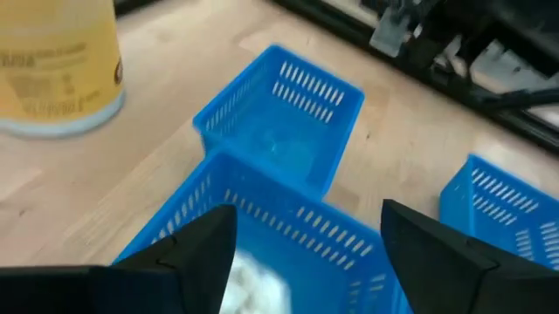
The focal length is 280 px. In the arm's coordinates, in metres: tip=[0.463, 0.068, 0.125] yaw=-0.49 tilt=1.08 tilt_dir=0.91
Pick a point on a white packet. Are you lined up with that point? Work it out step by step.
White packet: at (249, 279)
Spot straight below the gripper: (243, 293)
Gap right in the image ≈ 0.003 m
Gap up in the image ≈ 0.009 m
Image right, in the arm's axes = (cos(yaw), sin(yaw)) = (cos(-0.49), sin(-0.49)) = (0.882, -0.471)
Image up, in the arm's axes = (-sin(yaw), cos(yaw)) = (0.471, 0.882)
Move = gap right * image right + gap up * image up = 0.003 * (0.882, -0.471) + 0.009 * (0.471, 0.882) = (0.007, 0.007) m
Goal = tip + move = (0.463, 0.068) + (0.007, 0.007) = (0.470, 0.075) m
Distance to move = sqrt(0.007^2 + 0.007^2) = 0.010 m
Lined up (within 0.02 m)? 0.010 < 0.02, so yes
